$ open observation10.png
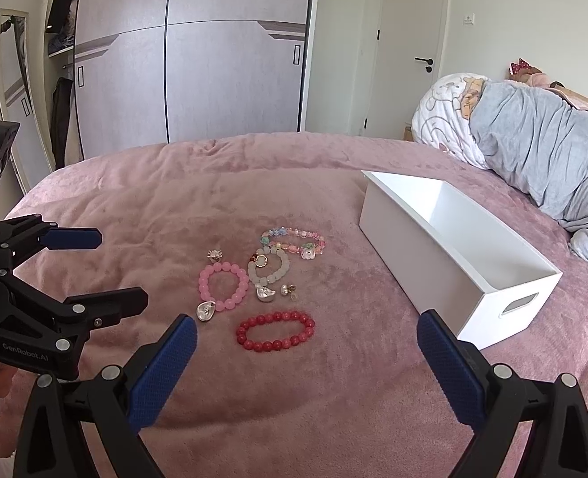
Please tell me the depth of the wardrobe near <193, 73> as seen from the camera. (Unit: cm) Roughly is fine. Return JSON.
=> {"answer_cm": 139}
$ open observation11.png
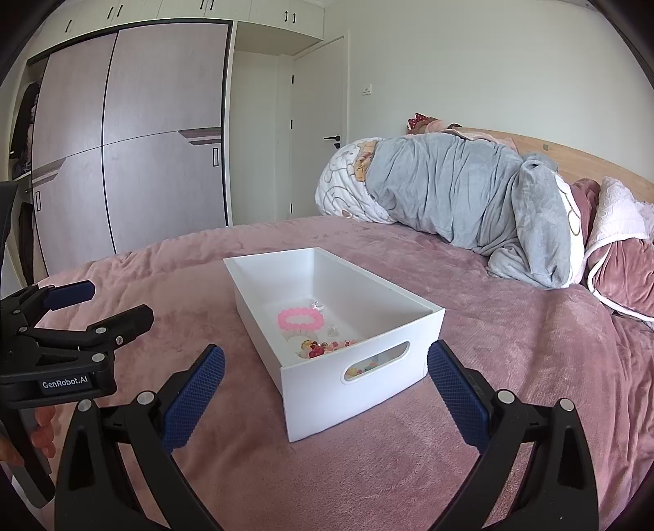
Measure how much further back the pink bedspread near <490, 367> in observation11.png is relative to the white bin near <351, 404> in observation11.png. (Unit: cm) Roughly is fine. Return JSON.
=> {"answer_cm": 4}
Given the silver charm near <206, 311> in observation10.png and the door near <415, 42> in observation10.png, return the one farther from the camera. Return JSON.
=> {"answer": "door"}
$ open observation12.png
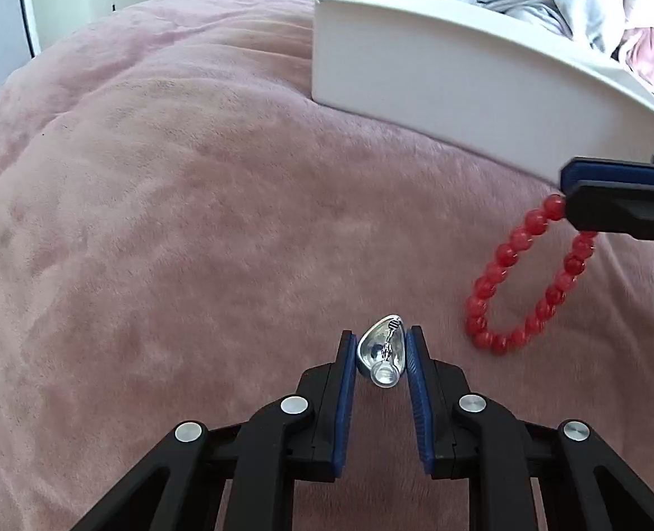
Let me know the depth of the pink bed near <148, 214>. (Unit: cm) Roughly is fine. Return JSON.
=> {"answer_cm": 17}
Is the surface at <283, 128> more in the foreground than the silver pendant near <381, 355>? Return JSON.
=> {"answer": false}
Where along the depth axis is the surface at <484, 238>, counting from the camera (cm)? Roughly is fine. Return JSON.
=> {"answer_cm": 18}
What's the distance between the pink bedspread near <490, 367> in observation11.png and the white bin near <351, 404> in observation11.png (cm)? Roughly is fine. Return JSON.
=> {"answer_cm": 20}
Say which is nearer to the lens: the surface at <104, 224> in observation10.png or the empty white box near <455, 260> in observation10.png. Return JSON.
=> {"answer": "empty white box near <455, 260> in observation10.png"}
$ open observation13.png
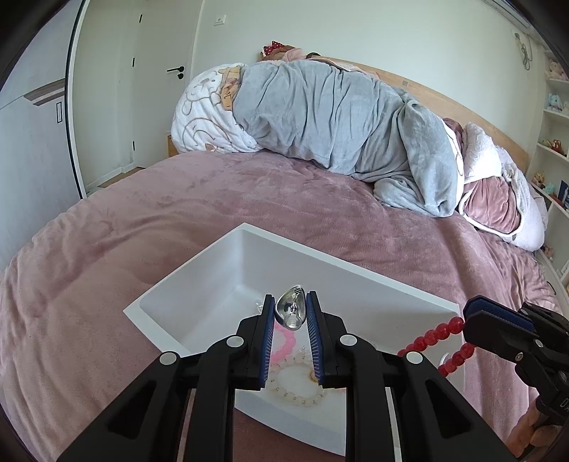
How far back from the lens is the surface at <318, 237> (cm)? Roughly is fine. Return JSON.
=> {"answer_cm": 43}
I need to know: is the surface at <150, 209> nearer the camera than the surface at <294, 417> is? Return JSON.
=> {"answer": false}
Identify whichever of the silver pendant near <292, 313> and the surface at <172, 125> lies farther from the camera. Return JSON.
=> {"answer": "surface at <172, 125>"}
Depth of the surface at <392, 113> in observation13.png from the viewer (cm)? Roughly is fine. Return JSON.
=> {"answer_cm": 58}
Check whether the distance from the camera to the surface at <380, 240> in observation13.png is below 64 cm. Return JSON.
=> {"answer": true}
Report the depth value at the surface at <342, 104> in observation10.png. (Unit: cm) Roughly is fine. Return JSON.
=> {"answer_cm": 243}
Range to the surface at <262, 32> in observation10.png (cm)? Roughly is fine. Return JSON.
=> {"answer_cm": 136}
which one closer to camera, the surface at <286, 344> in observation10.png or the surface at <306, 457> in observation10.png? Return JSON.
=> {"answer": "surface at <306, 457> in observation10.png"}
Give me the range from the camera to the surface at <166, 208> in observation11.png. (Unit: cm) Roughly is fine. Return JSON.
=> {"answer_cm": 147}
